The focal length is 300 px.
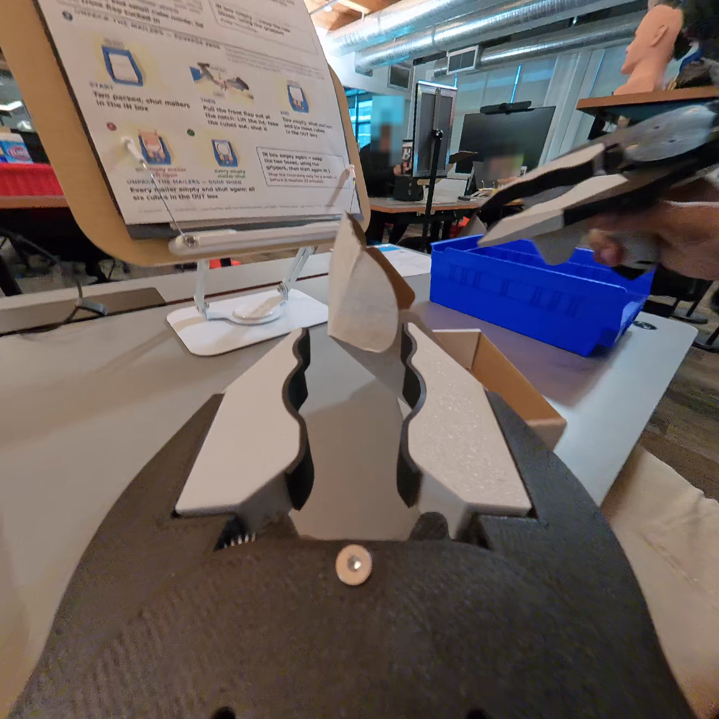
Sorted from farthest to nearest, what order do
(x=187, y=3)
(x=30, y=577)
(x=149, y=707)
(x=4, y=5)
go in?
(x=187, y=3) > (x=4, y=5) > (x=30, y=577) > (x=149, y=707)

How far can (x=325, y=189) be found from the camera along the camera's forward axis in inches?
15.44

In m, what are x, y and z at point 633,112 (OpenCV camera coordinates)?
(1.148, -1.035, 1.266)

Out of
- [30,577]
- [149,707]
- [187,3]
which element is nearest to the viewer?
[149,707]

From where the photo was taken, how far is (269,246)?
1.169 feet

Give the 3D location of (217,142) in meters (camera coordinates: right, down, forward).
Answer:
(-0.147, -0.224, 0.312)

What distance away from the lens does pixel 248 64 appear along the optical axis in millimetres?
334

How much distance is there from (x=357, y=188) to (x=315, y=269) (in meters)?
0.31

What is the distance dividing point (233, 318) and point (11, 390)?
0.24 meters

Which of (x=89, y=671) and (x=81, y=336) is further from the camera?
(x=81, y=336)

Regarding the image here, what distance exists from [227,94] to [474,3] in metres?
6.01

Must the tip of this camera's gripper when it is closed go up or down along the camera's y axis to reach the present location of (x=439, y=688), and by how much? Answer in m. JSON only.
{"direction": "down", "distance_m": 0.056}

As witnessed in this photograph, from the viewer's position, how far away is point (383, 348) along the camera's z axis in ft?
0.50

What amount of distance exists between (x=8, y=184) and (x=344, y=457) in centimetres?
179.9

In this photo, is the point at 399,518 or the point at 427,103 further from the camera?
the point at 427,103

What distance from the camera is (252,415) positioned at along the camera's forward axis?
0.09 m

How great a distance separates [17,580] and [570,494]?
0.28 m

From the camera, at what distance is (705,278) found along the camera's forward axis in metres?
0.24

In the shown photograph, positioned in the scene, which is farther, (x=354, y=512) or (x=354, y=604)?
(x=354, y=512)

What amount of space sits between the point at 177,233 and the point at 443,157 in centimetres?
145.7

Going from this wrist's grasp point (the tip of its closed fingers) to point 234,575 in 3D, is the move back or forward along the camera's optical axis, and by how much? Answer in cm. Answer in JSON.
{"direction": "back", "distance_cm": 10.4}

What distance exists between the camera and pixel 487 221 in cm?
389.6

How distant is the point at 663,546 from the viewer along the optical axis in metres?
0.26

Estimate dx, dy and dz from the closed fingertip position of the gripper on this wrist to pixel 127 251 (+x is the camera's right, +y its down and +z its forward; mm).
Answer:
(-213, -84, 124)

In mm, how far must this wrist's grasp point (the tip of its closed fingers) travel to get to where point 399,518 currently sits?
143

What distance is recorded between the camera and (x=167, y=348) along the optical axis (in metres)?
0.39

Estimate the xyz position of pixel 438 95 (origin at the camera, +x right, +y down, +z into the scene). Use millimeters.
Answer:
(320, -1072, 1224)
